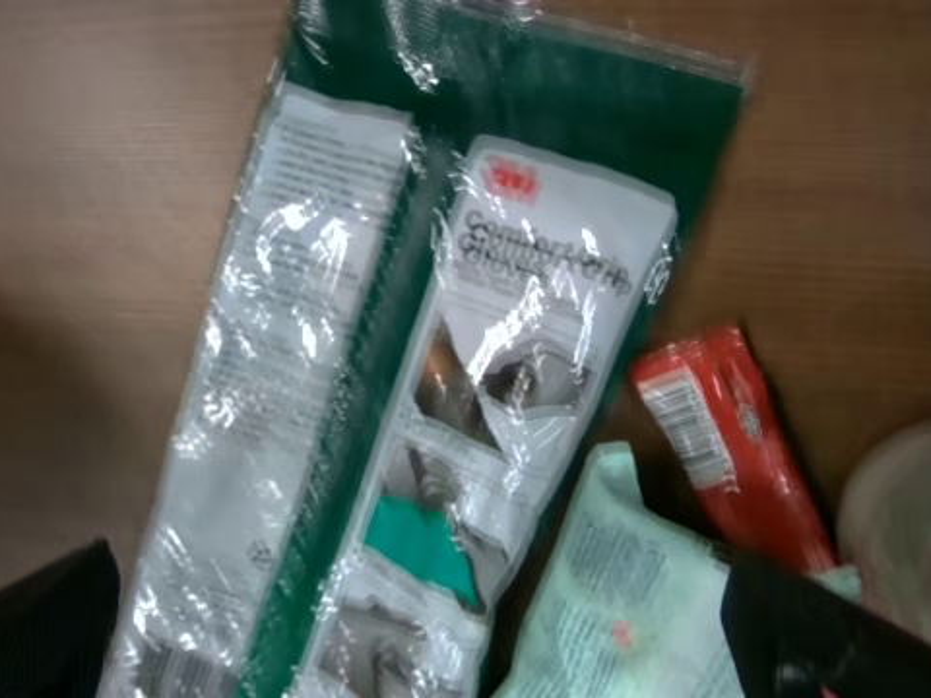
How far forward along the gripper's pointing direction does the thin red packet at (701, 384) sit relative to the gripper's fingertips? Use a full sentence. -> The forward distance from the fingertips along the gripper's axis to the thin red packet at (701, 384) is 9.1 cm.
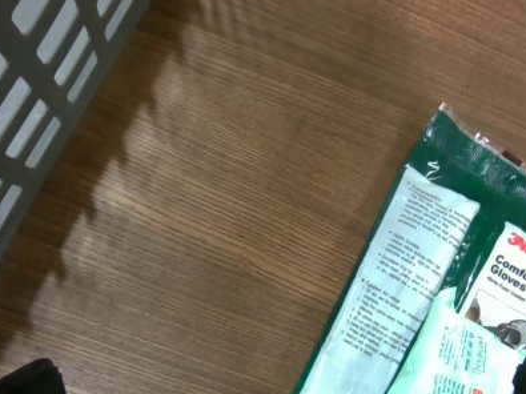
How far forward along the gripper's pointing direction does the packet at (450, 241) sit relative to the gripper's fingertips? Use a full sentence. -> The forward distance from the fingertips along the gripper's axis to the packet at (450, 241) is 16.4 cm.
